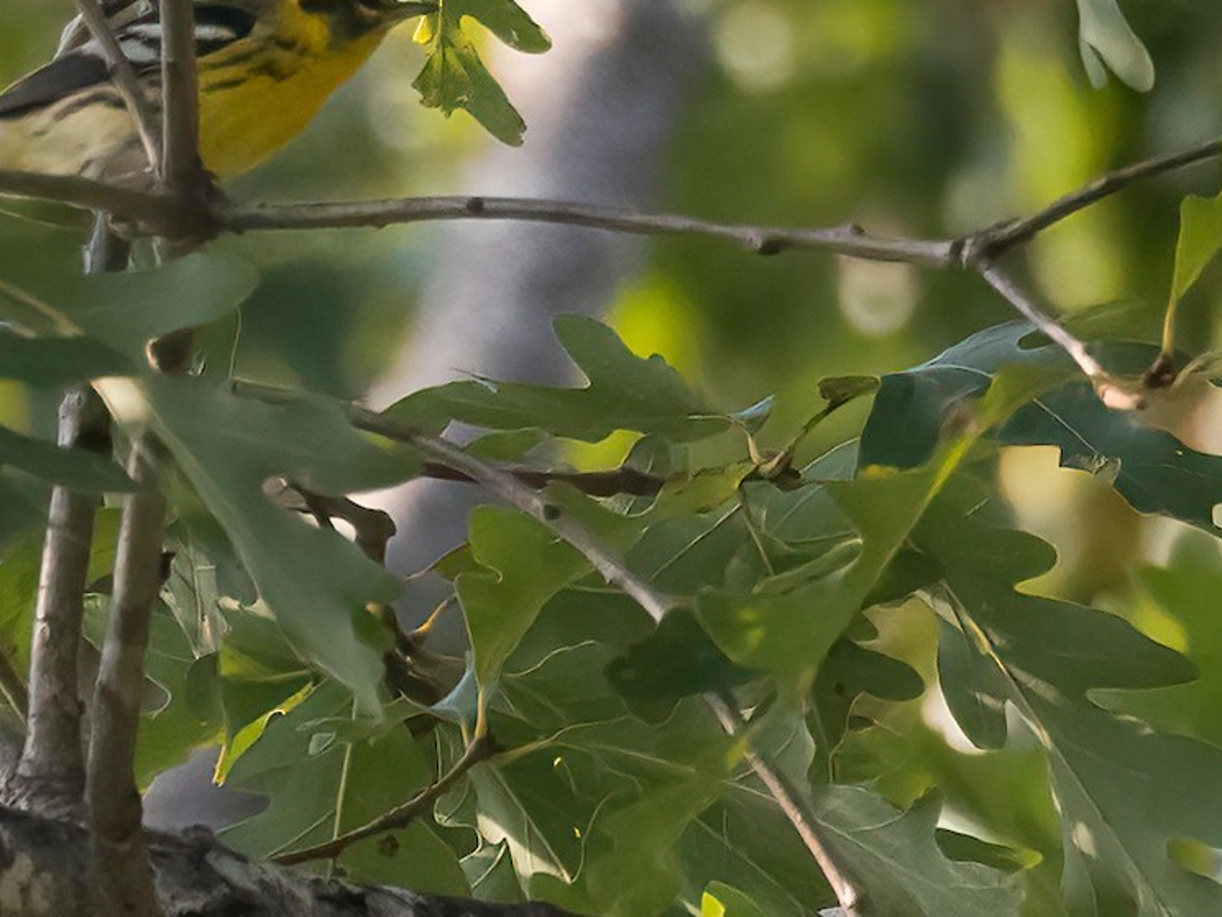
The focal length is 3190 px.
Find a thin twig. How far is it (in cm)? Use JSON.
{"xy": [588, 217], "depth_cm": 57.1}
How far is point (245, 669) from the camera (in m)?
0.633
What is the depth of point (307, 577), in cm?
52.6
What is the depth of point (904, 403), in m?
0.581
